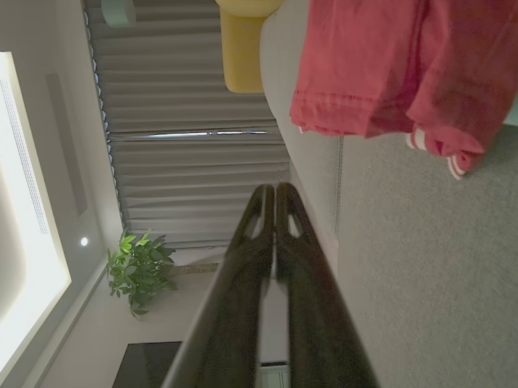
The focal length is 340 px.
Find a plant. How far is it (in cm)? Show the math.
Position in the image: (140, 262)
Endpoints: (108, 277), (170, 269)
Size in the image = sqrt((170 - 108)**2 + (277 - 269)**2) = 63 px
Physical size ~ 60.6 cm
Distance = focal length * physical size / size in the image = 340 * 60.6 / 63 = 327.0 cm
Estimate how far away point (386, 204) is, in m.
0.26
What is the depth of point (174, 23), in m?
3.43
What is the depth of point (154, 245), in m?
3.55
